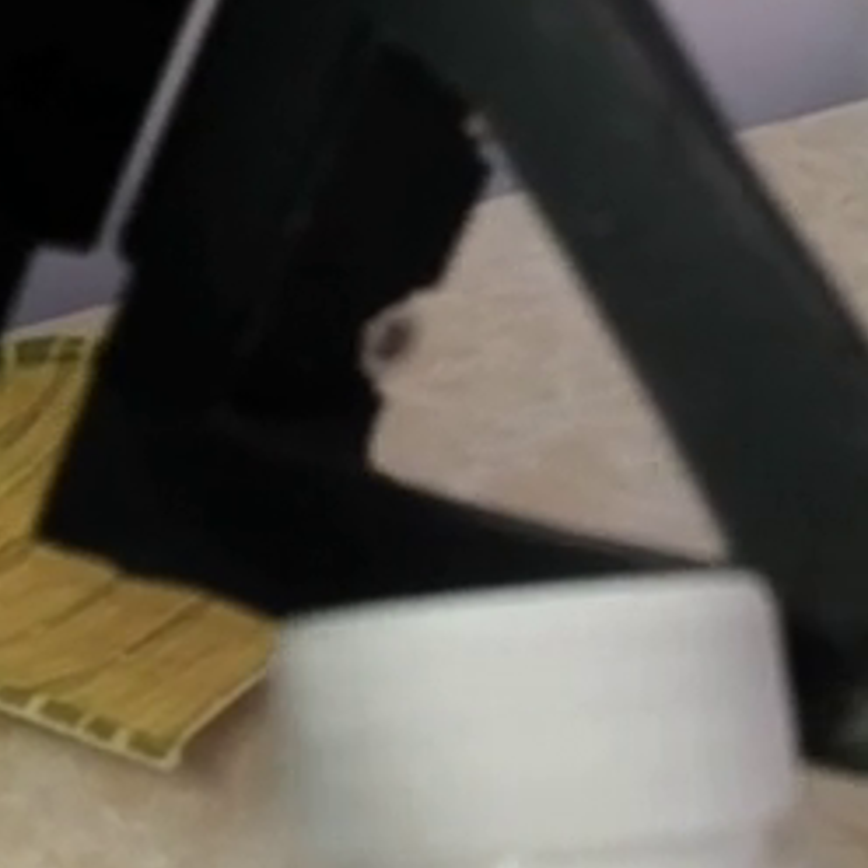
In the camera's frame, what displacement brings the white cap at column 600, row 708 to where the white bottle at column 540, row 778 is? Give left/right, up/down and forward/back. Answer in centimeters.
Left: 0.3 centimeters; down: 0.3 centimeters; back: 0.1 centimeters

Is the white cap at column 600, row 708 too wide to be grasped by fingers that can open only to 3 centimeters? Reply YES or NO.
NO

